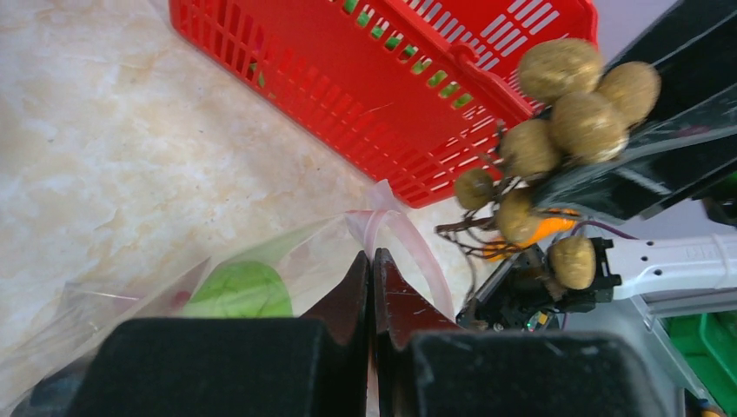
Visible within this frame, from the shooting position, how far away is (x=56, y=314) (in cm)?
29.8

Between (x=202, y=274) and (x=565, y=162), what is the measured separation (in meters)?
0.339

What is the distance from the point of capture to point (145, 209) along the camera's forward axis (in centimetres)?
35.8

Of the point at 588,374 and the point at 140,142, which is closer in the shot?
the point at 588,374

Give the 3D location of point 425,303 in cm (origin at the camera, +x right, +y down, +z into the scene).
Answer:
(1.2, 2.3, 9.1)

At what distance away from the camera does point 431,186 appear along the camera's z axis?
458mm

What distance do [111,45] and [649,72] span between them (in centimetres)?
47.9

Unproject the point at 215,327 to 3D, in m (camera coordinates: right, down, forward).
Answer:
(-0.014, 0.011, 0.033)

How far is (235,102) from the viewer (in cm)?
44.7

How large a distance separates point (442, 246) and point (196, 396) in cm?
52.0

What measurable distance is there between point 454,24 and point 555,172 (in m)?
0.515

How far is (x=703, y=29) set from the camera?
0.142 meters

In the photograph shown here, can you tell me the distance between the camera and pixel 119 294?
0.324 meters

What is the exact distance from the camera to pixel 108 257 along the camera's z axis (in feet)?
1.079

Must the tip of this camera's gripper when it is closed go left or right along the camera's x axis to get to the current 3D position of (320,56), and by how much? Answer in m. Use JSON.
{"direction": "left", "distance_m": 0.053}

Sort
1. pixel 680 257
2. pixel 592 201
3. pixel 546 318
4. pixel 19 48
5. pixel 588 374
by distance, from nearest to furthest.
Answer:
1. pixel 588 374
2. pixel 592 201
3. pixel 19 48
4. pixel 680 257
5. pixel 546 318

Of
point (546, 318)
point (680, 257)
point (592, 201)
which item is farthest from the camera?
point (546, 318)

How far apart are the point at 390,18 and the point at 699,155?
220 mm

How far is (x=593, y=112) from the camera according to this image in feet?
0.386

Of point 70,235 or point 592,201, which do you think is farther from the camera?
point 70,235

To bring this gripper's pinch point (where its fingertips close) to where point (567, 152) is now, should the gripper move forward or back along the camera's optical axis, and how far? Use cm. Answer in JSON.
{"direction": "back", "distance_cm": 2.2}

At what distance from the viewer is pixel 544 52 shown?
0.429 ft

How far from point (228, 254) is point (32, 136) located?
198 millimetres

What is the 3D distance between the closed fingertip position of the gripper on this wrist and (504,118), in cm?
22.6

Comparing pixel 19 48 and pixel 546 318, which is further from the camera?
pixel 546 318

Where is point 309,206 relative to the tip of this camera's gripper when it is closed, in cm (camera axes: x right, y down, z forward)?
(-7.8, -2.2, 30.1)

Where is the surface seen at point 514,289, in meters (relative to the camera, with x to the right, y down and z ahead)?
(0.204, 0.119, 0.548)
